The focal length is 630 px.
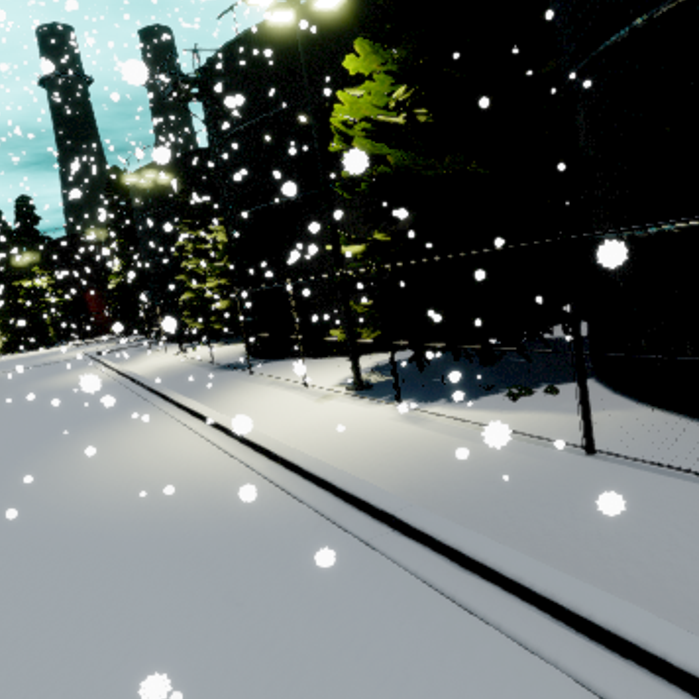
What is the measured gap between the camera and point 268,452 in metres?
11.6

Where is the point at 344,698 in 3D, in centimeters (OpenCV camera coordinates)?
(-4, 271, 487)

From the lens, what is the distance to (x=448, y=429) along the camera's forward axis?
11485 mm

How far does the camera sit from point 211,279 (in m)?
38.2

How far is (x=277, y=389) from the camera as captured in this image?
61.4ft

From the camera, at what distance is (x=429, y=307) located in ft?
52.0

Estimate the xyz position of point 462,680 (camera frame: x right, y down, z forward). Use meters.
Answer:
(0.87, 2.56, 4.86)

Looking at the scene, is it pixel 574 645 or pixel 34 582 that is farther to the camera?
pixel 34 582

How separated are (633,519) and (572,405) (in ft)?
16.4

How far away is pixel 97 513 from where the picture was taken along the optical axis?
404 inches

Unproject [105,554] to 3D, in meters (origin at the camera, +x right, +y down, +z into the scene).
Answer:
(-3.33, 2.79, 8.46)

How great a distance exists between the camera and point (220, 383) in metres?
22.4

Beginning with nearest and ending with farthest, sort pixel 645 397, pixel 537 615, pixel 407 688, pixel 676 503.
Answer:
1. pixel 407 688
2. pixel 537 615
3. pixel 676 503
4. pixel 645 397

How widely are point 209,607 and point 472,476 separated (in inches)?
164

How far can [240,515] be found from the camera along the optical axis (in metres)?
9.13

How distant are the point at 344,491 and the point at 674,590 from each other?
4240 mm

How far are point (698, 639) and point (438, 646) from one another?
1.96 metres

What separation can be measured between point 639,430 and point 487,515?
3.29 metres

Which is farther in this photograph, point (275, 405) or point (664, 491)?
point (275, 405)

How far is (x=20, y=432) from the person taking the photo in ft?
62.4

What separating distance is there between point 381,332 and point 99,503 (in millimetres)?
8866

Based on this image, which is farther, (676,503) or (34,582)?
(34,582)

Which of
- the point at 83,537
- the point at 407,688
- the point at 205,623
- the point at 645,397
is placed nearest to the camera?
the point at 407,688
